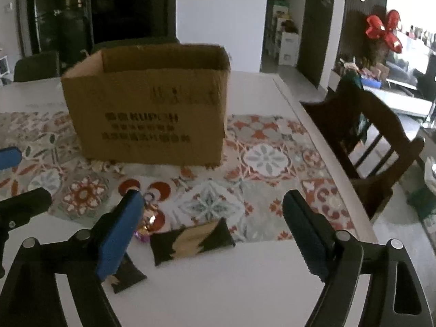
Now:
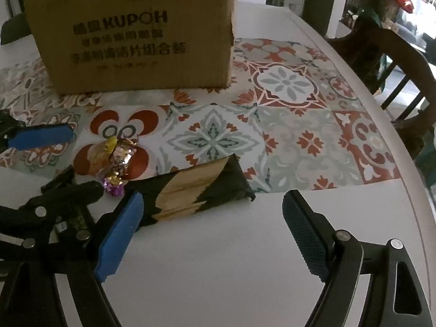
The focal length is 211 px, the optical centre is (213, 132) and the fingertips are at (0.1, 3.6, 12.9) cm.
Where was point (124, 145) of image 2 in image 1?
[149, 209]
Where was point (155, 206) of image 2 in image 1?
[171, 249]
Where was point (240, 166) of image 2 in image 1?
[226, 225]
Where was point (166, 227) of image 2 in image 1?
[177, 263]
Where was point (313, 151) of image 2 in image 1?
[280, 213]
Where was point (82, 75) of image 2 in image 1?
[109, 148]
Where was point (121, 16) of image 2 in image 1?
[144, 113]
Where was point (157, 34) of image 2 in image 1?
[170, 128]
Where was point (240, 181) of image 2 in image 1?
[226, 235]
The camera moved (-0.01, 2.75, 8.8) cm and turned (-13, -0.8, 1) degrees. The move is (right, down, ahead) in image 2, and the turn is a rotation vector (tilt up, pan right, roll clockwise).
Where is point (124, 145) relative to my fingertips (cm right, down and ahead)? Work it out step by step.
Same point in image 1: (149, 209)
Lens distortion: small
Without the rotation = (149, 209) rotated by (13, 0.8, -1) degrees = (156, 159)
Shift in x = 156 - 124 = 32 px
Pixels from centre = 156 - 213 = -57 px
Depth = (focal length × move right - pixels from centre × move ahead) / shift = (211 × (-0.01) - (-57) × 8.8) / 32 = (-2.11 - (-501.6)) / 32 = 499.49 / 32 = 15.6 cm
Right of the camera ≈ -7.0 cm
Down from the camera ≈ 1.0 cm
From the fingertips = (right, down, depth) - fingertips = (-7.0, 1.0, 15.6) - (0.1, 3.6, 12.9) = (-7.1, -2.6, 2.7) cm
Would closing now pinch that exact spot? no
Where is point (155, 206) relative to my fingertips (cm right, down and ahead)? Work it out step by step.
Same point in image 1: (171, 249)
Lens distortion: too large to triangulate
Depth ≈ 13.0 cm
Right of the camera ≈ -3.8 cm
Down from the camera ≈ 4.9 cm
From the fingertips = (right, down, depth) - fingertips = (-3.8, 4.9, 13.0) - (0.1, 3.6, 12.9) = (-3.9, 1.3, 0.1) cm
Would closing now pinch that exact spot? maybe
